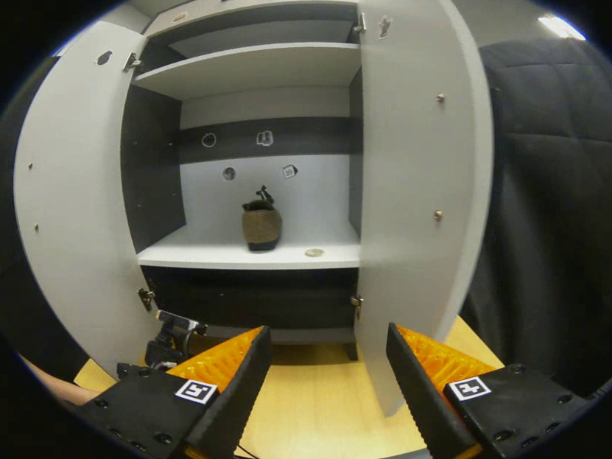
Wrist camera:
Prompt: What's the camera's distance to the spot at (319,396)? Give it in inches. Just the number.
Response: 15.1

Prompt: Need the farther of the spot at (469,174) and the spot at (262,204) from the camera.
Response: spot at (262,204)

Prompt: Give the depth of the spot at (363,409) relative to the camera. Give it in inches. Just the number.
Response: 13.1

